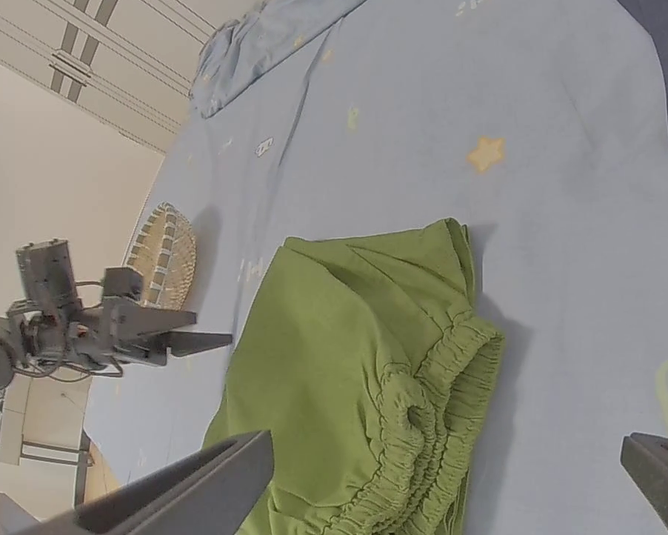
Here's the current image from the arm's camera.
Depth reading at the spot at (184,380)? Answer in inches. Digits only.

22.4

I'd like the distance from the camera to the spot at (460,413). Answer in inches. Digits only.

8.3

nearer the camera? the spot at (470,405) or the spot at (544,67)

spot at (470,405)

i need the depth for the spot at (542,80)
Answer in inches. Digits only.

10.4

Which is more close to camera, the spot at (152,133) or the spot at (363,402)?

spot at (363,402)

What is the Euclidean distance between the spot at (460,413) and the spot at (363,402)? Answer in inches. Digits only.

2.6

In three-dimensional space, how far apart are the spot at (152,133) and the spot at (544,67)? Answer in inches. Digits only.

97.1

